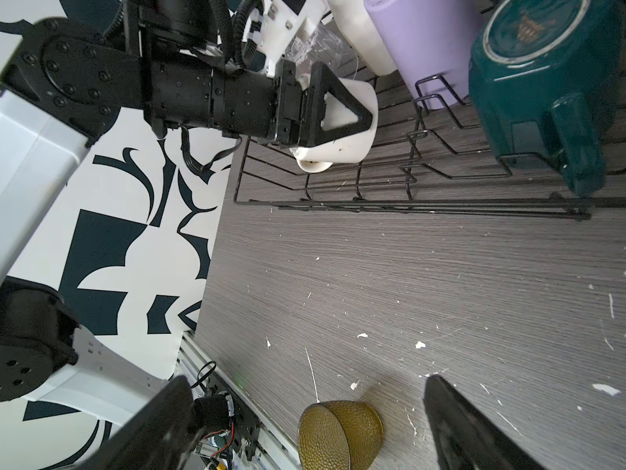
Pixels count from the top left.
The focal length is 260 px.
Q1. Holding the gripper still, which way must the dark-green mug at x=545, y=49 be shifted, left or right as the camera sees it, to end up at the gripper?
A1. left

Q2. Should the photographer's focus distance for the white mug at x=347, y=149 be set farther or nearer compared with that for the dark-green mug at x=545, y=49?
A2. farther

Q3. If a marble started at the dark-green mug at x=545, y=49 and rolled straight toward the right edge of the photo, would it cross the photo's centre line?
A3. no

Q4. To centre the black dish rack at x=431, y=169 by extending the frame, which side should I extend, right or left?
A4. right

